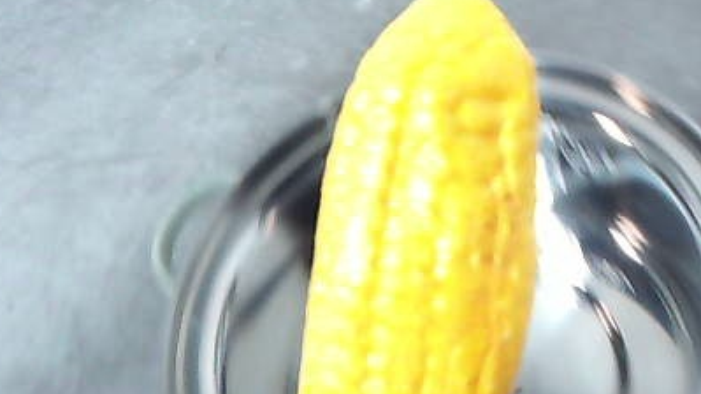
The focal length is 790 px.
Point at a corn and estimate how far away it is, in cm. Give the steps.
Position in the image: (424, 254)
Opposite edges: (304, 332), (518, 359)
Apparent size = √((518 − 304)² + (359 − 332)²) = 216 px
True size ≈ 3.3 cm
Distance = focal length × true size ÷ apparent size = 790 × 3.3 ÷ 216 = 12.1 cm
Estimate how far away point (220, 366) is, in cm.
34.3
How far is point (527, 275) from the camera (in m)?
0.118
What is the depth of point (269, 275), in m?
0.373
